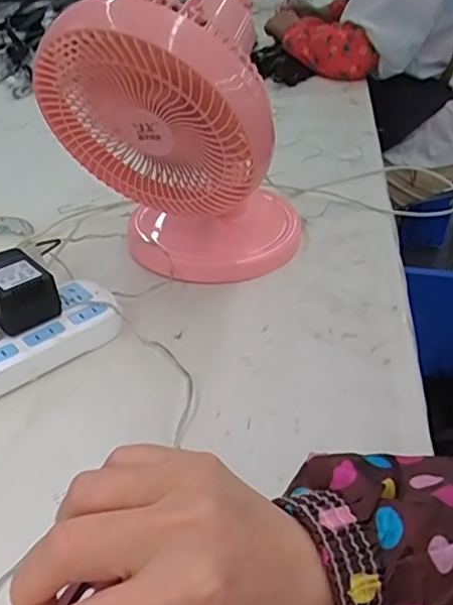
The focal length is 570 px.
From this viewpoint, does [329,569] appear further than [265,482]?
No

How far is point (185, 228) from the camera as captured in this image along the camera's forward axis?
0.624 meters

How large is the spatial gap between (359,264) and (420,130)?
877 mm

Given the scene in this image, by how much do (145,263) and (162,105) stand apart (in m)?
0.188

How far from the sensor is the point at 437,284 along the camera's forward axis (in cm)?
111.0

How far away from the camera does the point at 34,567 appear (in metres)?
0.191

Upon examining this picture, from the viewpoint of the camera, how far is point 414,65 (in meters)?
1.262

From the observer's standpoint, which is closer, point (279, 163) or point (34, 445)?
point (34, 445)

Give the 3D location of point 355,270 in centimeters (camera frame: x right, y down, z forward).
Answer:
(13.3, -3.3, 59.1)

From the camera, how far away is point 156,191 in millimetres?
562

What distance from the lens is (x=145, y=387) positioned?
18.72 inches

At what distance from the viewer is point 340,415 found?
44.5cm

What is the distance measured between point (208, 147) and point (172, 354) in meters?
0.179

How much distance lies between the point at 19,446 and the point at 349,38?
1.070 meters

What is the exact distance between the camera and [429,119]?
1335 millimetres

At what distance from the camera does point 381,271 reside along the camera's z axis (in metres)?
0.595

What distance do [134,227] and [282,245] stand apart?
16.7 centimetres

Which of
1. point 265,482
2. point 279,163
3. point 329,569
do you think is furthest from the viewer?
point 279,163

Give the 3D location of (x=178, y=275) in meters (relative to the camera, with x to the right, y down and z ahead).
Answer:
(-0.049, -0.027, 0.582)

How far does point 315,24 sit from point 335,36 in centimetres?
10.1

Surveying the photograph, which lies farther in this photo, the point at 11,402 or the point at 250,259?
the point at 250,259

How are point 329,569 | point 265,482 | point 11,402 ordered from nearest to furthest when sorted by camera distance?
point 329,569, point 265,482, point 11,402

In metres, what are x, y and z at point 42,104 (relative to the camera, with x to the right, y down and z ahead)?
(-0.168, -0.181, 0.517)
